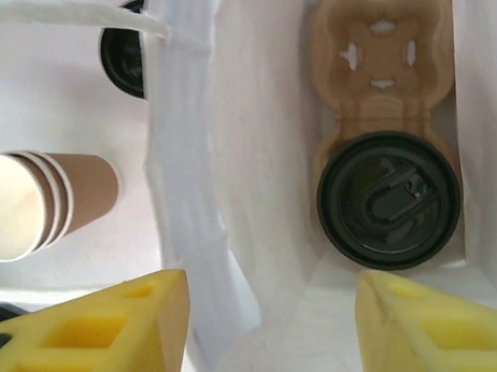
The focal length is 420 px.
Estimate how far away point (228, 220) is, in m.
0.180
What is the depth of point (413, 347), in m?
0.061
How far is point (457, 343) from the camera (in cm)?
7.2
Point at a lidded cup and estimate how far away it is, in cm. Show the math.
Position in the image: (387, 198)
Opposite edges: (317, 200), (459, 200)
Apparent size = 459 - 317 = 142 px
Physical size: about 8.6 cm
Distance from the camera = focal length * physical size / apparent size = 420 * 8.6 / 142 = 25.4 cm
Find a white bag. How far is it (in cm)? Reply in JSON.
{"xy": [195, 97], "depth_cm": 15.6}
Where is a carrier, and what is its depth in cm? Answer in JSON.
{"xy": [339, 23], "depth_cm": 34.0}
